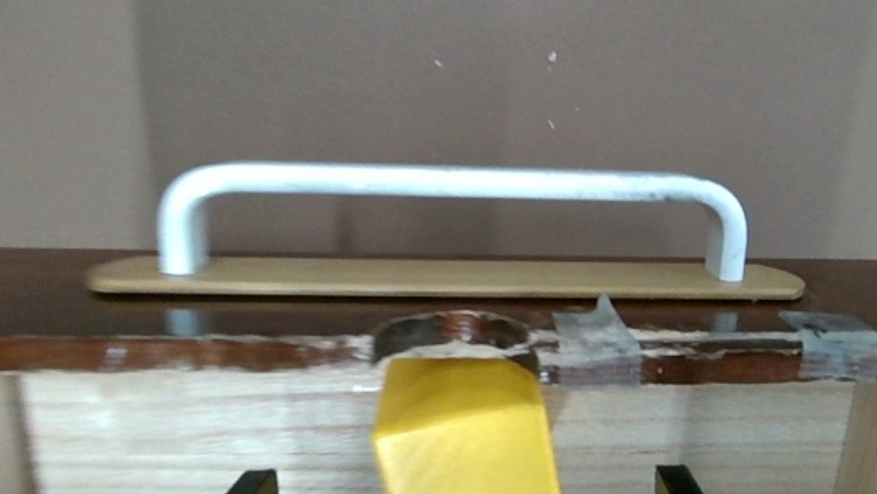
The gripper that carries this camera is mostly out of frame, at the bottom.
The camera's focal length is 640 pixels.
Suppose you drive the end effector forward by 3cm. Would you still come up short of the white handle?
no
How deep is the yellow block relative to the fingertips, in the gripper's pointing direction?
roughly 0.8cm
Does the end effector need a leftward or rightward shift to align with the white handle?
left
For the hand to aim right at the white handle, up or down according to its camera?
up
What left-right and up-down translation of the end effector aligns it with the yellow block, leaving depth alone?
left: 0.2cm and up: 0.3cm
